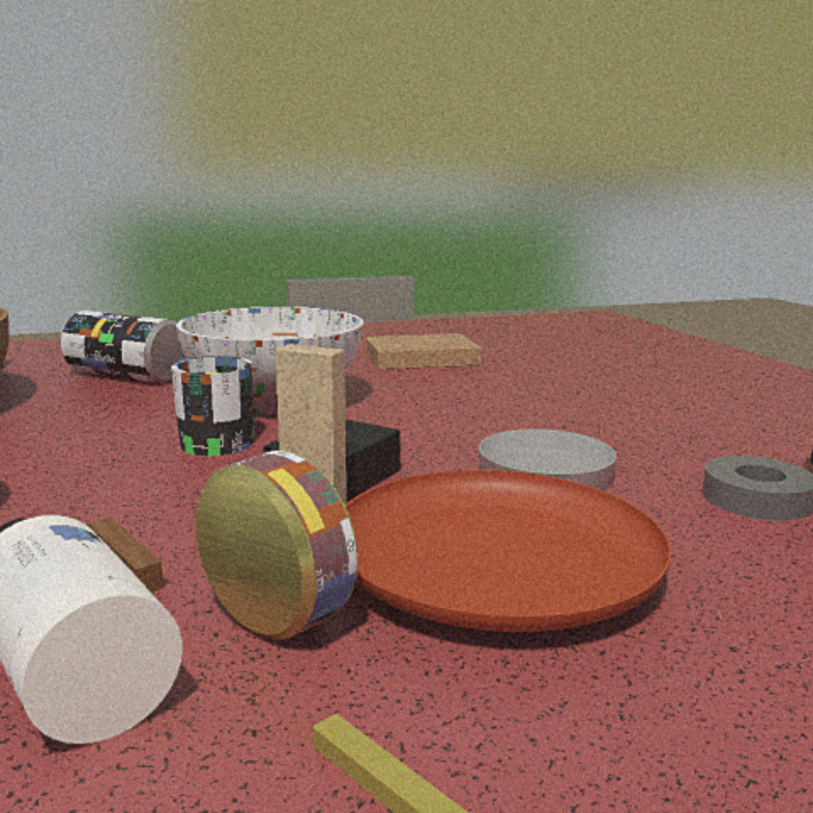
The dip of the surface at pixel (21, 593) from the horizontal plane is 41°.
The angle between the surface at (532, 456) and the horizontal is 0°.
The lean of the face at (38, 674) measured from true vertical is 0°.
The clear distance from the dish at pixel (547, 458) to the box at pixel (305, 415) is 111 millimeters.
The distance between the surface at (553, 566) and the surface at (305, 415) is 173 millimeters.
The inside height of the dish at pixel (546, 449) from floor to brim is 14 millimeters.
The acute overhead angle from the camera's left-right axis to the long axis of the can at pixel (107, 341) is 25°.
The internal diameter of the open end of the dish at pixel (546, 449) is 96 millimeters.
